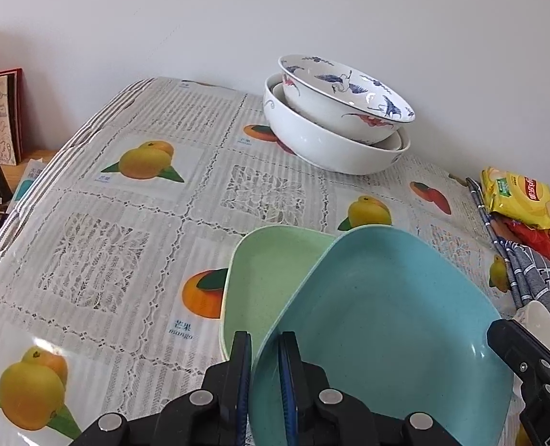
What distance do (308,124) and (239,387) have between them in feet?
0.848

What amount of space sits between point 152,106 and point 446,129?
48.8cm

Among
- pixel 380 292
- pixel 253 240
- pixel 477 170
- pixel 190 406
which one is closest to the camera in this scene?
pixel 190 406

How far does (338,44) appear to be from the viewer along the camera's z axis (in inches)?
15.37

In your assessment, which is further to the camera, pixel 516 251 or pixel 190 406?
pixel 516 251

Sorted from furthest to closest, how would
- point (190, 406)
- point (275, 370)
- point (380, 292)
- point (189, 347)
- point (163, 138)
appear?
point (163, 138) > point (189, 347) > point (380, 292) > point (275, 370) > point (190, 406)

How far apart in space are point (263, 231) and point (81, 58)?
0.490 metres

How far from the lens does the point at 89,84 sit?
16.81 inches

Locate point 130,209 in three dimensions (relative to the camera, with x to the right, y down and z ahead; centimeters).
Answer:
(-12.6, -1.5, 23.9)

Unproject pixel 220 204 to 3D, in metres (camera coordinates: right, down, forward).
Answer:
(-0.050, -0.018, 0.270)

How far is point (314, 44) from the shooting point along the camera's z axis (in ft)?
1.293

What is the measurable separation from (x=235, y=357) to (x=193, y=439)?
0.121 feet

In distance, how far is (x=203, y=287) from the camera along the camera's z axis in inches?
8.35

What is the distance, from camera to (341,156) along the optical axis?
30.5 centimetres

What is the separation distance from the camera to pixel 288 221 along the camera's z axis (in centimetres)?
27.7

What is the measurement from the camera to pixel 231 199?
0.911 ft

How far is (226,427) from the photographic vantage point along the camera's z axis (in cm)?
6.3

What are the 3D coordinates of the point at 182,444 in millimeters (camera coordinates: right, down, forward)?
(-21, 50, 51)

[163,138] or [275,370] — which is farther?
[163,138]

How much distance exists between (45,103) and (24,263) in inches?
18.56

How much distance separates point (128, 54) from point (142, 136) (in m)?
0.230

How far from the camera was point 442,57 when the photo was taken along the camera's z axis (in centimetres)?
37.5

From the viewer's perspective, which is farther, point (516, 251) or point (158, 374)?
point (516, 251)
